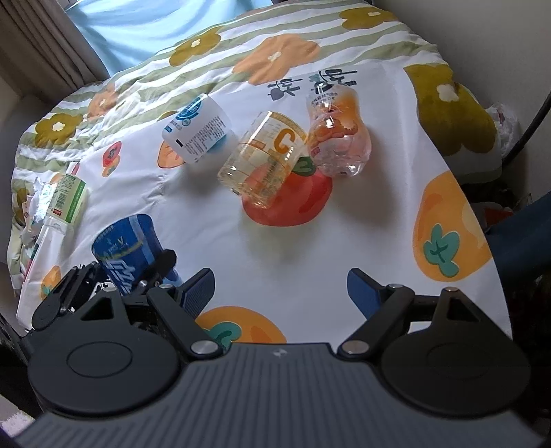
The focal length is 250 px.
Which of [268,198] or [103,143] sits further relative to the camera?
[103,143]

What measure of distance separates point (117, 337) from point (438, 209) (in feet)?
0.683

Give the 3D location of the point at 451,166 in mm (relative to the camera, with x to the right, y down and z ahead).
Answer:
(323, -85, 397)

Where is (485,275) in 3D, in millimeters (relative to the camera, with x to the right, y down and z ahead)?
(131, 41, 121)

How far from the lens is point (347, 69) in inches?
12.85

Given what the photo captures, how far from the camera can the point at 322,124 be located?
0.217 meters

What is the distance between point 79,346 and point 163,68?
3.870 feet

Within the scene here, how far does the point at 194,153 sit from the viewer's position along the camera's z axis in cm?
29.8

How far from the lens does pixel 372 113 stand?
0.908ft

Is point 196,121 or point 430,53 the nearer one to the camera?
point 196,121

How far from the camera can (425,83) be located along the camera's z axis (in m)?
0.400

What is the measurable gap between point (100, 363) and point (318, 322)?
0.185 metres

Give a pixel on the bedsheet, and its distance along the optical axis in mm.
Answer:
[293,242], 240 mm

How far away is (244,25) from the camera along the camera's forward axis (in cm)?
86.8

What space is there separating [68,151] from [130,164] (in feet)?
3.113

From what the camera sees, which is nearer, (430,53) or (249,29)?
(430,53)

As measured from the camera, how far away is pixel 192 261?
262mm

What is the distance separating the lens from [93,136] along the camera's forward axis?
913mm
